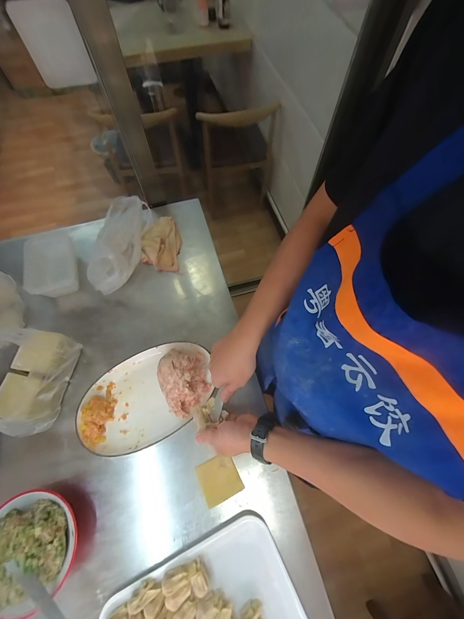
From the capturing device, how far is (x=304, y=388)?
0.334 meters

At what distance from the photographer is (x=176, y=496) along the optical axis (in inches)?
20.74

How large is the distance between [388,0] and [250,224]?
1.323 meters

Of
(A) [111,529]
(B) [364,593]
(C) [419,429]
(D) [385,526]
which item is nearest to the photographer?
(C) [419,429]

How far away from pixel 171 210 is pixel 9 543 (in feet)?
2.714

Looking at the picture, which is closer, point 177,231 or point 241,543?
point 241,543

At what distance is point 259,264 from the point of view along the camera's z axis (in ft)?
5.548

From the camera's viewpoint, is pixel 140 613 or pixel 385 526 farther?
pixel 140 613

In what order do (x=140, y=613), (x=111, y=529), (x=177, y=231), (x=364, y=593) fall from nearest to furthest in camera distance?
1. (x=140, y=613)
2. (x=111, y=529)
3. (x=177, y=231)
4. (x=364, y=593)

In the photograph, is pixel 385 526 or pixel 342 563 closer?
pixel 385 526

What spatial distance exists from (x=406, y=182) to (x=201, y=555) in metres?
0.656

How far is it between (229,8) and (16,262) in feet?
6.439

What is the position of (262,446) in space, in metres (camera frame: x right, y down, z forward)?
(0.047, 0.212, 0.398)

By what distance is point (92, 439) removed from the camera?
0.544 metres

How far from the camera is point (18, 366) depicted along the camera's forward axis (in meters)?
0.539

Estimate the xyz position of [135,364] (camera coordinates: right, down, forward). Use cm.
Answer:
(-22.8, 12.9, 60.9)

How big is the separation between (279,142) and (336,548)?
7.148ft

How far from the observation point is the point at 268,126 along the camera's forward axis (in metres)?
1.428

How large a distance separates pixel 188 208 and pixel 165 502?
0.791 meters

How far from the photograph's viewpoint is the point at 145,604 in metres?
0.442

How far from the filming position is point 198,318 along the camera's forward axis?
2.363 feet

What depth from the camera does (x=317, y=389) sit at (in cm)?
32.0

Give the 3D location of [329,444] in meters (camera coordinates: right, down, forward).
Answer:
(0.139, 0.193, 0.369)
